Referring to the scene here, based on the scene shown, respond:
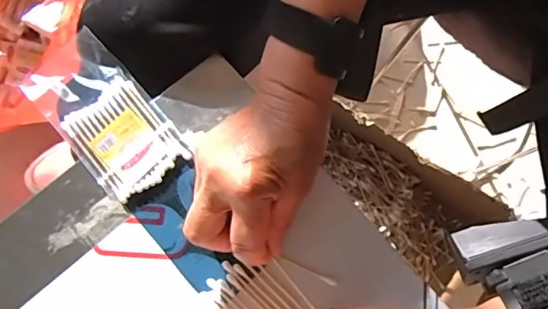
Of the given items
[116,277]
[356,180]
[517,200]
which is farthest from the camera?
[517,200]

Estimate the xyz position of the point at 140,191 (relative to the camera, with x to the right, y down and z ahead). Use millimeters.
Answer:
(-95, 27, 354)

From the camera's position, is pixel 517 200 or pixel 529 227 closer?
pixel 529 227

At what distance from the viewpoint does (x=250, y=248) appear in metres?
0.303

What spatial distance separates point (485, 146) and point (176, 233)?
2.092 ft

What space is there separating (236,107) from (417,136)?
536 mm

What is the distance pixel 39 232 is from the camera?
1.146 feet

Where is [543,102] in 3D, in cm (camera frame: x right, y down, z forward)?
(20.3, -3.9, 37.3)

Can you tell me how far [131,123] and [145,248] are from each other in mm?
90

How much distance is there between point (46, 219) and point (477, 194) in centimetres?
53.9

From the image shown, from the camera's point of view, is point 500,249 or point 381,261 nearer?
point 500,249

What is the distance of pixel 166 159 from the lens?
35.7 centimetres

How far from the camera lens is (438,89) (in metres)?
0.847

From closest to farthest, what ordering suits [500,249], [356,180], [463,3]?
[500,249] → [463,3] → [356,180]

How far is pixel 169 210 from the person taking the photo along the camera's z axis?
0.356 meters

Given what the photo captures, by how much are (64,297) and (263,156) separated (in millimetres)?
178

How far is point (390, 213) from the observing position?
2.375 ft

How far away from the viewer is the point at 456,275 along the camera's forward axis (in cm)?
71.7

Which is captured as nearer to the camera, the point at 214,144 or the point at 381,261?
the point at 214,144

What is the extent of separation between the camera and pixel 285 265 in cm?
35.1

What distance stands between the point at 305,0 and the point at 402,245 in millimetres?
532

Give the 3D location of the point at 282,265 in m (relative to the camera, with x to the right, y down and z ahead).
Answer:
(0.006, 0.079, 0.351)

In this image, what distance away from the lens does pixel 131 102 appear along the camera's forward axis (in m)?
0.363
